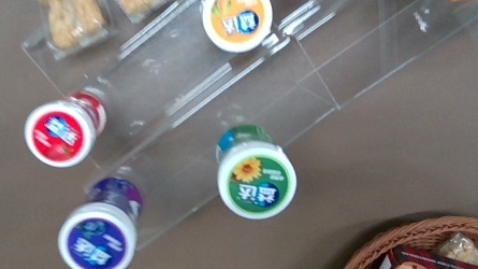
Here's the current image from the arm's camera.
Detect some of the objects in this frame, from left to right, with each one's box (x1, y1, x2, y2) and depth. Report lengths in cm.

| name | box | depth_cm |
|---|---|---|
| white round lid | [25, 101, 97, 168] | 34.7 |
| white round lid | [218, 141, 298, 220] | 29.2 |

